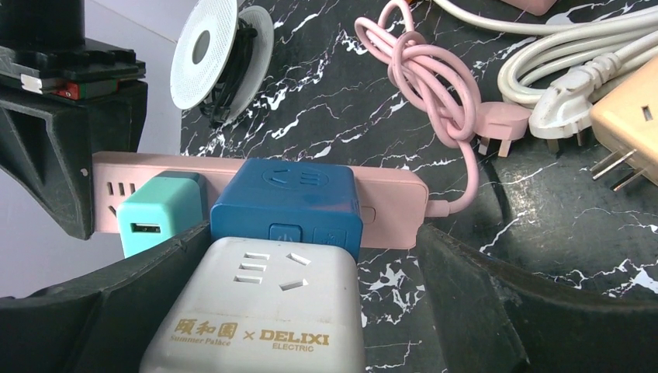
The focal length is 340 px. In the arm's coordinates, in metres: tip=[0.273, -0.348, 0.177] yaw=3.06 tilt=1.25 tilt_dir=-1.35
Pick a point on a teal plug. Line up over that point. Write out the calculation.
Teal plug: at (163, 209)
Where the gripper would land: (317, 229)
Offset right in the picture ≈ -0.044 m
Offset up in the picture ≈ 0.007 m
Picture right, in the arm's axes = (cos(yaw), sin(yaw)) = (cos(3.06), sin(3.06)) = (-0.997, 0.082)
Picture up, in the arm's axes = (-sin(yaw), cos(yaw)) = (-0.082, -0.997)
Move = offset right × picture right + offset up × picture up = -0.044 × (-0.997, 0.082) + 0.007 × (-0.082, -0.997) = (0.043, -0.011) m
New position = tip + move = (0.273, -0.348) + (0.043, -0.011) = (0.316, -0.359) m
Distance to move = √(0.043² + (-0.011)²) = 0.044 m
Lined up before the move (within 0.02 m)? 0.044 ≥ 0.02, so no
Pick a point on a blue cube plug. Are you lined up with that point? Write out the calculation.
Blue cube plug: at (286, 201)
Where the gripper would land: (317, 229)
Offset right in the picture ≈ 0.008 m (measured parallel to the ground, though from here the point appears left of the landing spot)
Offset up in the picture ≈ 0.008 m
Picture right, in the arm's axes = (cos(yaw), sin(yaw)) = (cos(3.06), sin(3.06)) = (-0.997, 0.082)
Picture up, in the arm's axes = (-sin(yaw), cos(yaw)) = (-0.082, -0.997)
Move = offset right × picture right + offset up × picture up = 0.008 × (-0.997, 0.082) + 0.008 × (-0.082, -0.997) = (-0.009, -0.007) m
New position = tip + move = (0.273, -0.348) + (-0.009, -0.007) = (0.264, -0.355) m
Distance to move = √((-0.009)² + (-0.007)²) = 0.011 m
Lined up (within 0.02 m)? 0.011 < 0.02, so yes
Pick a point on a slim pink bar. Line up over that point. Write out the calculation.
Slim pink bar: at (393, 193)
Where the gripper would land: (317, 229)
Offset right in the picture ≈ 0.010 m
Offset up in the picture ≈ 0.024 m
Picture right, in the arm's axes = (cos(yaw), sin(yaw)) = (cos(3.06), sin(3.06)) = (-0.997, 0.082)
Picture up, in the arm's axes = (-sin(yaw), cos(yaw)) = (-0.082, -0.997)
Move = offset right × picture right + offset up × picture up = 0.010 × (-0.997, 0.082) + 0.024 × (-0.082, -0.997) = (-0.012, -0.023) m
New position = tip + move = (0.273, -0.348) + (-0.012, -0.023) = (0.261, -0.371) m
Distance to move = √((-0.012)² + (-0.023)²) = 0.026 m
Lined up before the move (within 0.02 m)? 0.026 ≥ 0.02, so no
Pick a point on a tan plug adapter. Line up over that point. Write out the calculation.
Tan plug adapter: at (625, 113)
Where the gripper would land: (317, 229)
Offset right in the picture ≈ 0.114 m
Offset up in the picture ≈ 0.058 m
Picture right, in the arm's axes = (cos(yaw), sin(yaw)) = (cos(3.06), sin(3.06)) = (-0.997, 0.082)
Picture up, in the arm's axes = (-sin(yaw), cos(yaw)) = (-0.082, -0.997)
Move = offset right × picture right + offset up × picture up = 0.114 × (-0.997, 0.082) + 0.058 × (-0.082, -0.997) = (-0.118, -0.048) m
New position = tip + move = (0.273, -0.348) + (-0.118, -0.048) = (0.155, -0.396) m
Distance to move = √((-0.118)² + (-0.048)²) = 0.127 m
Lined up before the move (within 0.02 m)? 0.127 ≥ 0.02, so no
